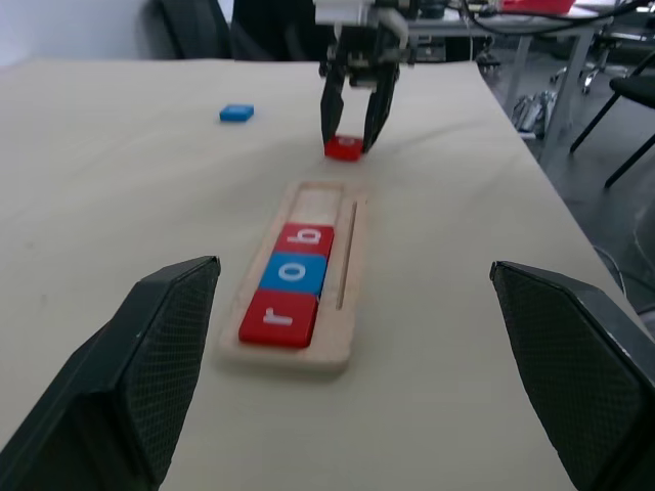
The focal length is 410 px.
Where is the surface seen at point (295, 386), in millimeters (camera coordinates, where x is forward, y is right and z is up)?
(170, -14, -58)

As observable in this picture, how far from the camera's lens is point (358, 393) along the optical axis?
16.5cm

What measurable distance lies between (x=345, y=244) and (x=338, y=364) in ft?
0.271

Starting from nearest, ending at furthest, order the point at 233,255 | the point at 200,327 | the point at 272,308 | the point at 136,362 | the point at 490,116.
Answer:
1. the point at 136,362
2. the point at 200,327
3. the point at 272,308
4. the point at 233,255
5. the point at 490,116

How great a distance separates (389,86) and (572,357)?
0.990 ft

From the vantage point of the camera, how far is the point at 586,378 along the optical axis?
0.218ft

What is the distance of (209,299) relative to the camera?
95 mm

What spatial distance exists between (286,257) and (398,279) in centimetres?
6.3

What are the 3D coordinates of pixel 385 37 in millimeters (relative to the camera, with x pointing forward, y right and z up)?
(301, 43, 159)

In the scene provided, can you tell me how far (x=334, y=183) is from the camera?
0.973 feet

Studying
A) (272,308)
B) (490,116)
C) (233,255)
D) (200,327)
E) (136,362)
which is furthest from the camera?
(490,116)

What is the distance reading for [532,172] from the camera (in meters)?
0.324

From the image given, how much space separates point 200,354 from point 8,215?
0.279m

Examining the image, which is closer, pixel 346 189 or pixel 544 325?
pixel 544 325

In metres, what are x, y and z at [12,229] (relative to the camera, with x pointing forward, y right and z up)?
(0.265, -0.210, 0.013)

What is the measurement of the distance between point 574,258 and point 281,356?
181mm

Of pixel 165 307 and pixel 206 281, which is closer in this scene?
pixel 165 307

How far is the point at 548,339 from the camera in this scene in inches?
3.08

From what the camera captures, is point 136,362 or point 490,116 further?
point 490,116

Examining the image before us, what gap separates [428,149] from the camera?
35.8cm

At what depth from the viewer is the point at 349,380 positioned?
0.561 ft

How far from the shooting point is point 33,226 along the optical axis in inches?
10.52

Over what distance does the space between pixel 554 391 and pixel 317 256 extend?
14.7cm
